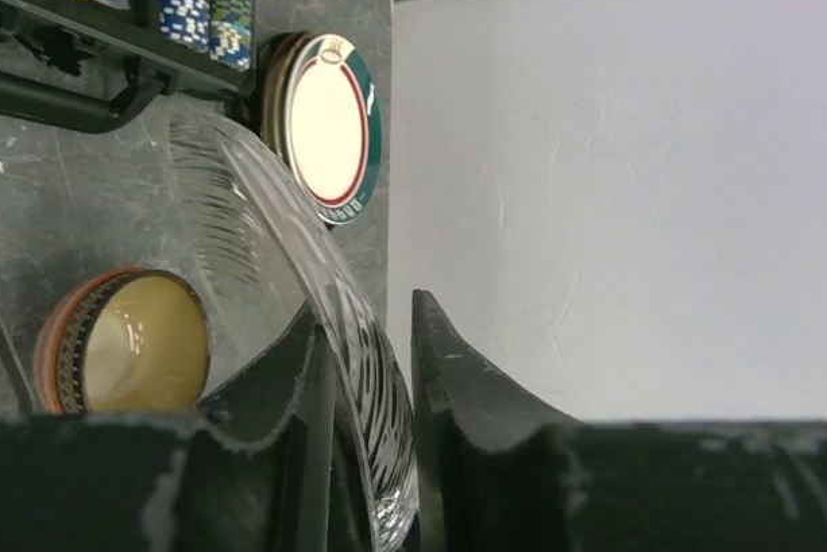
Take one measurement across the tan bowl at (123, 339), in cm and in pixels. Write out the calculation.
Actual size: about 11.2 cm
Edge pixels: (39, 342), (208, 337)
Apparent size = sqrt((208 - 39)^2 + (342 - 337)^2) = 169 px
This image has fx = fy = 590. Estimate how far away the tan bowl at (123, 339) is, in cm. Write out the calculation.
Distance from the camera = focal length * actual size / apparent size = 590 * 11.2 / 169 = 39.1 cm
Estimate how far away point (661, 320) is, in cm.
76.3
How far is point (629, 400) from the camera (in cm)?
77.4
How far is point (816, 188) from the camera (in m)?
0.70
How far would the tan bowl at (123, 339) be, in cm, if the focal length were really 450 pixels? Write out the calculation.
Distance from the camera = focal length * actual size / apparent size = 450 * 11.2 / 169 = 29.8 cm
